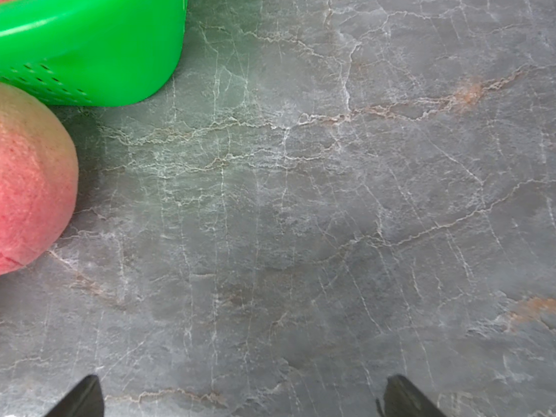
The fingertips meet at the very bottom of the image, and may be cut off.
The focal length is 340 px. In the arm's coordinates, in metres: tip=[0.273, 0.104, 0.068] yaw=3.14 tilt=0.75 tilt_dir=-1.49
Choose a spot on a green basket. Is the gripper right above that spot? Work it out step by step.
Green basket: pixel (84, 43)
Where the gripper would land: (249, 365)
Error right in the picture ≈ -0.040 m
Error up in the picture ≈ 0.087 m
Picture right, in the arm's axes = (cos(yaw), sin(yaw)) = (cos(3.14), sin(3.14)) = (-1.000, 0.002)
Picture up, in the arm's axes = (-sin(yaw), cos(yaw)) = (-0.002, -1.000)
Move = error right × picture right + error up × picture up = -0.040 × (-1.000, 0.002) + 0.087 × (-0.002, -1.000) = (0.040, -0.087) m
Target = tip + move = (0.273, 0.104) + (0.040, -0.087) = (0.313, 0.017) m
Distance to move = √(0.040² + (-0.087)²) = 0.096 m
Lined up (within 0.02 m)? 0.096 ≥ 0.02, so no
